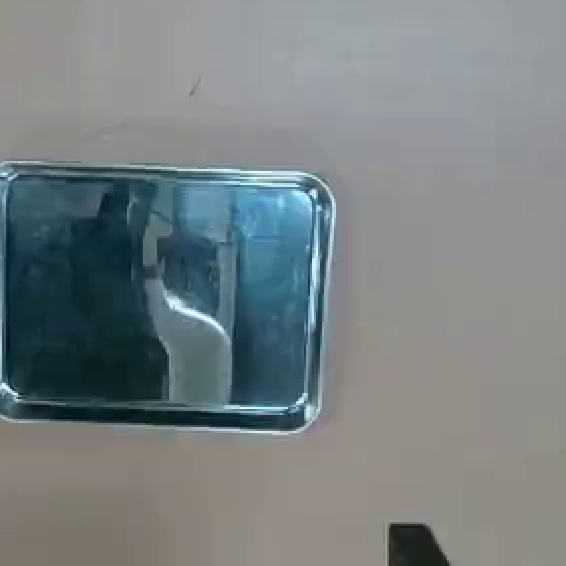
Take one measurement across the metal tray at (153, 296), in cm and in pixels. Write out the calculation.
Actual size ≈ 20.5 cm
Opposite edges: (146, 424), (158, 167)
Size in the image = sqrt((158 - 146)^2 + (424 - 167)^2) = 257 px
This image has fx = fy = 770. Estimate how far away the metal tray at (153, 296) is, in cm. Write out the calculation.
Depth = focal length * actual size / size in the image = 770 * 20.5 / 257 = 61.4 cm
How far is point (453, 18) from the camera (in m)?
0.565
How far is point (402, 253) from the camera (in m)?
0.595
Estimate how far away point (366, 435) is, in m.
0.620
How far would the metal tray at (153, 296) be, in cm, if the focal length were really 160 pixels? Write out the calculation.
Depth = focal length * actual size / size in the image = 160 * 20.5 / 257 = 12.8 cm
